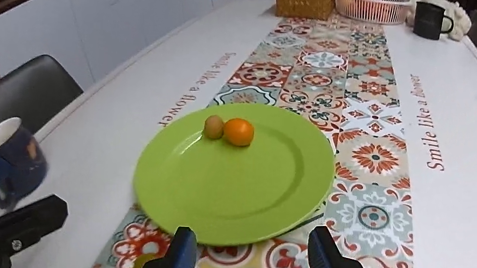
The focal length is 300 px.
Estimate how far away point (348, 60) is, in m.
0.55
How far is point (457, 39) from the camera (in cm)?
67.5
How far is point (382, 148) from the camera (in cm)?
34.6
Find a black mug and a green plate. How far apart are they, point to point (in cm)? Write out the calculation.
Black mug: pixel (428, 16), depth: about 63.5 cm
Green plate: pixel (254, 192), depth: about 30.1 cm
Difference across the image: about 62.6 cm
Depth difference = 63.5 - 30.1 = 33.4 cm
Straight-line distance = sqrt(difference across the image^2 + depth difference^2) = sqrt(62.6^2 + 33.4^2) = 71.0 cm
